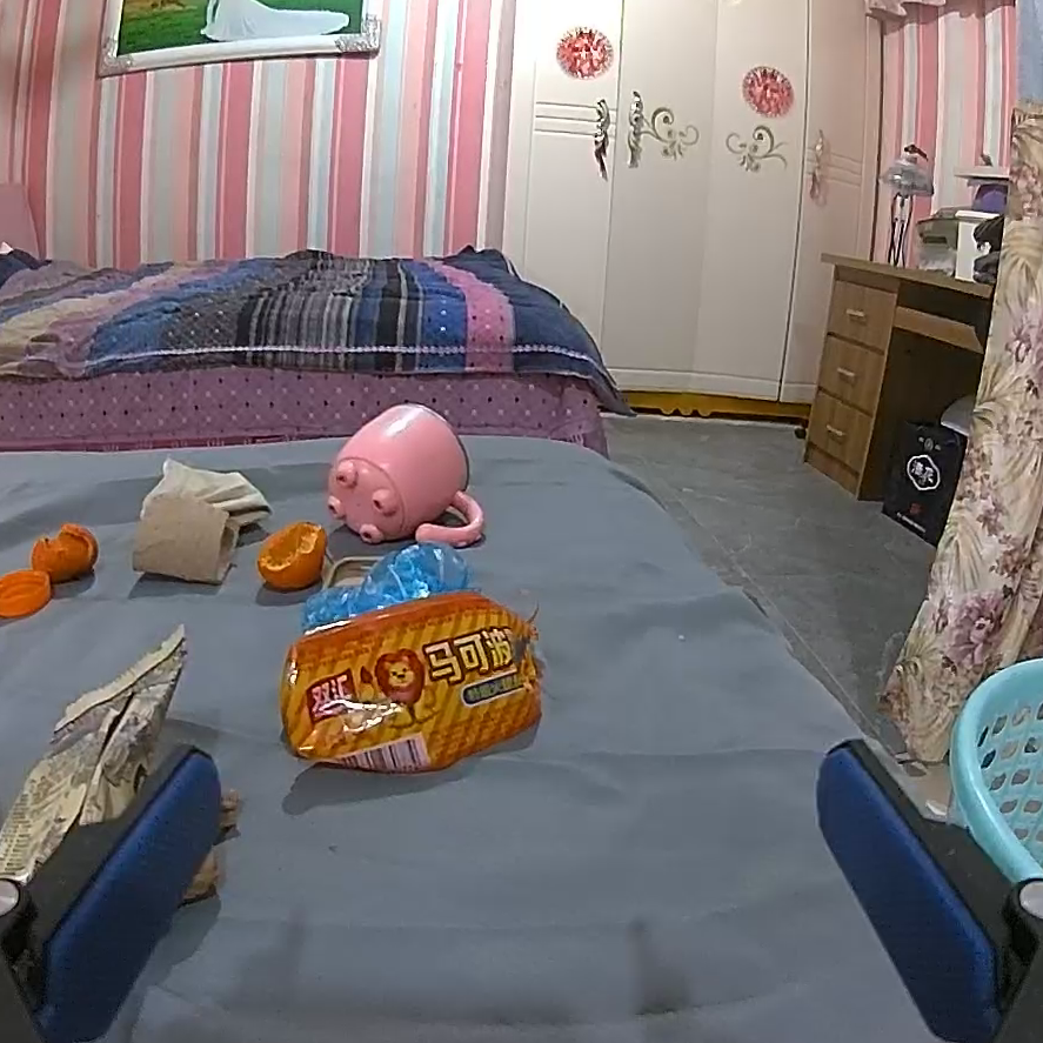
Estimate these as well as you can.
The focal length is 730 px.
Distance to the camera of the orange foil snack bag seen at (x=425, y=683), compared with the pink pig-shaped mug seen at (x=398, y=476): closer.
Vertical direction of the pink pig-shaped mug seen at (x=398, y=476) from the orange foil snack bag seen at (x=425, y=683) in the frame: up
